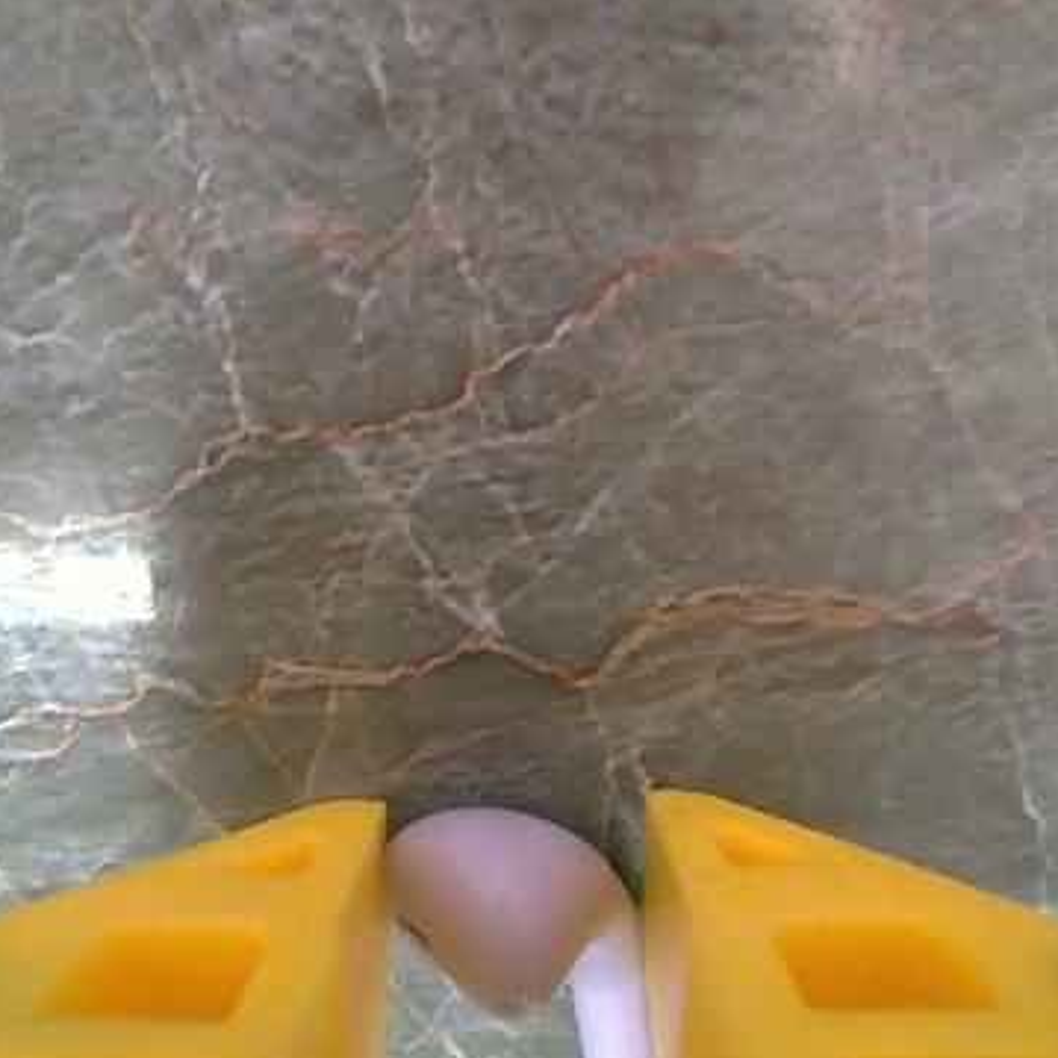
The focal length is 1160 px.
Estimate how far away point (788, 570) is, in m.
0.084
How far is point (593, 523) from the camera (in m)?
0.082
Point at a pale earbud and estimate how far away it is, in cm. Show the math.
Pixel: (499, 891)
Opposite edges: (490, 1006), (607, 857)
Size in the image = sqrt((607 - 490)**2 + (1006 - 857)**2) = 189 px
Real size ~ 1.4 cm
Distance = focal length * real size / size in the image = 1160 * 1.4 / 189 = 8.6 cm
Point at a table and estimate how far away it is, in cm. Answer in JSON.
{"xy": [534, 213], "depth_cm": 7.5}
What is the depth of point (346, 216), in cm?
7.5
